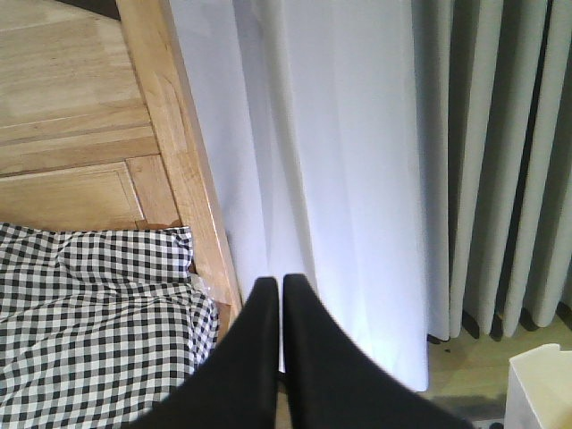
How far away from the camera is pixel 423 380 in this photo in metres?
1.052

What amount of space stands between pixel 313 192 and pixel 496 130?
1.483 feet

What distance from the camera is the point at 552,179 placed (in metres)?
1.036

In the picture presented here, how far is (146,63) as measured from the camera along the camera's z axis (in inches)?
26.91

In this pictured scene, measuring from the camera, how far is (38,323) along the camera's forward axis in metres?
0.682

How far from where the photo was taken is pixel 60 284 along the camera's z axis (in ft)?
2.472

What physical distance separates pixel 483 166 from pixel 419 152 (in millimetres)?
198

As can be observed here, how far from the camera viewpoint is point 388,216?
900 mm

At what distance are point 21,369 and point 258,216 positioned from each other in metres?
0.483

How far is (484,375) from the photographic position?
1.146m

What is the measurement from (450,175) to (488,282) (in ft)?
1.099

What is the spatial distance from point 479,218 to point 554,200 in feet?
0.546

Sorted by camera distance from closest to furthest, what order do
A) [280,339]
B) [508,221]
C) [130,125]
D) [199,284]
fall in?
[280,339] → [130,125] → [199,284] → [508,221]

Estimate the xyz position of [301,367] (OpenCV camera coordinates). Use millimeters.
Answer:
(4, 30, 77)

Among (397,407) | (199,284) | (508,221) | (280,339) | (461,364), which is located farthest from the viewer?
(461,364)

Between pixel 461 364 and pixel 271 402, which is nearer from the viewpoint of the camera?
pixel 271 402

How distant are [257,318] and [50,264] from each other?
0.784 metres

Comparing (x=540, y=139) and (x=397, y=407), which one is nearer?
(x=397, y=407)

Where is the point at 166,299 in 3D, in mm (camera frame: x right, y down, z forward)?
(-183, 174, 741)

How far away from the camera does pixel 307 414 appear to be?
0.203 feet

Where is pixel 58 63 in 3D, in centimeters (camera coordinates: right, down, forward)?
(-33.9, -20.5, 69.5)

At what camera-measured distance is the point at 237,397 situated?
6.6 centimetres

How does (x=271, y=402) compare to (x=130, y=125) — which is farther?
(x=130, y=125)
